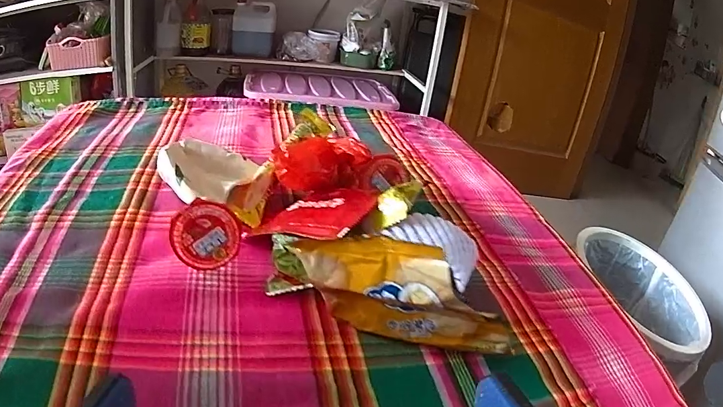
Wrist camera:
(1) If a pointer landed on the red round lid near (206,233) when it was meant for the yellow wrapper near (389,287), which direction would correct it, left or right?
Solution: Right.
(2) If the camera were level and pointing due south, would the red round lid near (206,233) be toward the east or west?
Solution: East.
